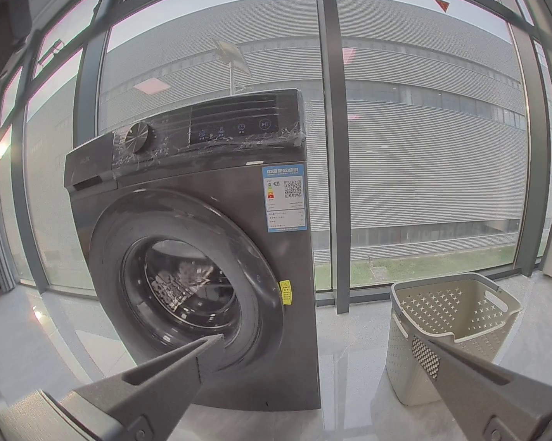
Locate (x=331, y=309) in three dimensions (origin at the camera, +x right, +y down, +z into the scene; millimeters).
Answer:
(283, 475, 984)

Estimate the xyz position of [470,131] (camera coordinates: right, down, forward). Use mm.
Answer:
(1029, -527, 738)

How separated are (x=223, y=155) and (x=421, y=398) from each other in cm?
81.2

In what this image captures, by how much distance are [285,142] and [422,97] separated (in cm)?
94.8

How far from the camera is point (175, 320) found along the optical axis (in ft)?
1.63

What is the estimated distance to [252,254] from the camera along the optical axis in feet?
1.19

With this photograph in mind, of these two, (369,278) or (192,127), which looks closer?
(192,127)

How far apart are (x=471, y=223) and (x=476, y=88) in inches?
32.16

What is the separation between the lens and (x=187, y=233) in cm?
37.4

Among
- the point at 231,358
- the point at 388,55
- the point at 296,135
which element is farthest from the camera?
the point at 388,55

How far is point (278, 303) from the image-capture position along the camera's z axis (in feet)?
1.25

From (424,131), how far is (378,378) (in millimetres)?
1117

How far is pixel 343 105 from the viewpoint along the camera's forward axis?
738 millimetres

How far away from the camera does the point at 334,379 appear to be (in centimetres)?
57.2

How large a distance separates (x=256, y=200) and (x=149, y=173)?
20.8 centimetres

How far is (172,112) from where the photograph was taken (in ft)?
1.08

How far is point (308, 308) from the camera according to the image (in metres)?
0.37

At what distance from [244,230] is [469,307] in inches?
32.30

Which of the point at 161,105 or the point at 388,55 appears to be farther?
the point at 161,105

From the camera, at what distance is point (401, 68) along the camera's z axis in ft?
2.35

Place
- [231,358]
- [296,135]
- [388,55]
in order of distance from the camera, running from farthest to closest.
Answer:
[388,55] > [231,358] > [296,135]

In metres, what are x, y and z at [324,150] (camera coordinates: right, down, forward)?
(0.224, -0.341, 0.929)

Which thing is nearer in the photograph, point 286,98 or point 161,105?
point 286,98
